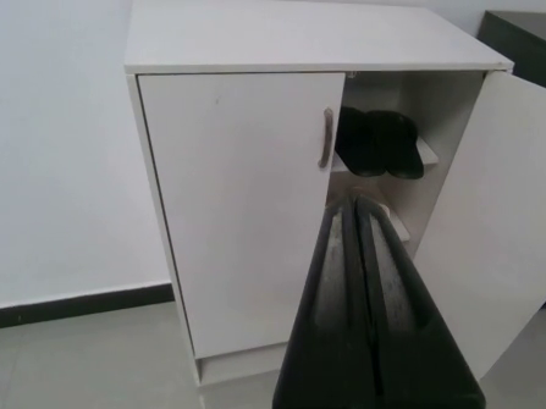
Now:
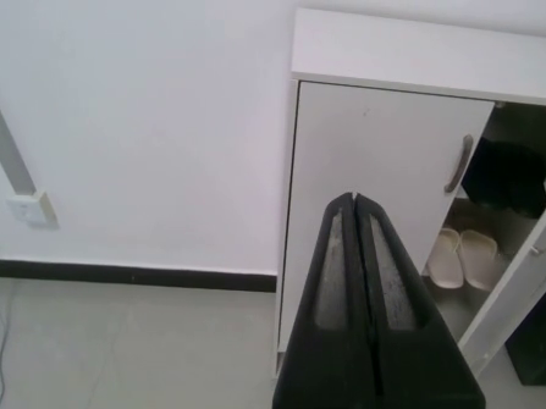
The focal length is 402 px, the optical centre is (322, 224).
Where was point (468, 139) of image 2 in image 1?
[328, 112]
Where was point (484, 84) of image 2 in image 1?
[333, 56]
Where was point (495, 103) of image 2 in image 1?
[346, 73]
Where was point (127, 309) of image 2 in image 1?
[19, 354]
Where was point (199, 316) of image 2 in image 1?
[107, 342]
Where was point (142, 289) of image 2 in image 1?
[33, 328]
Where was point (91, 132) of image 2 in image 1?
out of view
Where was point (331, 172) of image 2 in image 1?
[198, 167]
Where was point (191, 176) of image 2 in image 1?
[60, 194]
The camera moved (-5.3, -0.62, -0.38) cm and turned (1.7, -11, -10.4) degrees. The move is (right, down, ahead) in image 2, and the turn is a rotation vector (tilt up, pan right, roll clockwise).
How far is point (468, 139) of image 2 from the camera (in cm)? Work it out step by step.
Same point in image 1: (328, 112)
Lens distortion: small
Corrected for the turn = (328, 112) rotated by (-1.7, 11, 10.4) degrees = (425, 132)
Disparity in x = 425 − 468 = -43 px
Pixels from centre = 425 − 322 = 103 px
Depth = (focal length × move right − pixels from centre × move ahead) / disparity = (402 × (-5.3) − 103 × (-0.38)) / (-43) = (-2130.6 − (-39.14)) / (-43) = -2091.46 / (-43) = 48.6 cm
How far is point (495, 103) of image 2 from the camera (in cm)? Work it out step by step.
Same point in image 1: (346, 73)
Lens distortion: small
Corrected for the turn = (346, 73) rotated by (-1.7, 11, 10.4) degrees = (451, 95)
Disparity in x = 451 − 495 = -44 px
Pixels from centre = 451 − 322 = 129 px
Depth = (focal length × move right − pixels from centre × move ahead) / disparity = (402 × (-5.3) − 129 × (-0.38)) / (-44) = (-2130.6 − (-49.02)) / (-44) = -2081.58 / (-44) = 47.3 cm
